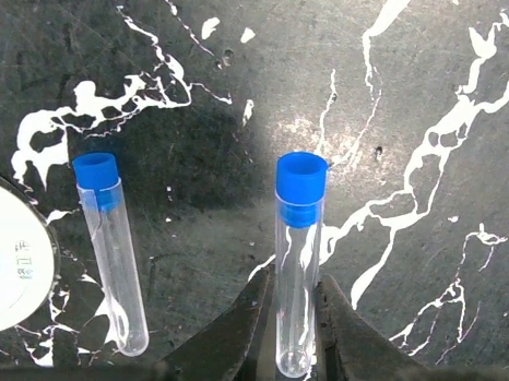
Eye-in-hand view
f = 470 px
depth at the blue cap near (299, 166) = 11.7cm
the blue cap near (299, 166) measured width = 1.2cm
est. length of the blue cap near (299, 166) = 1.9cm
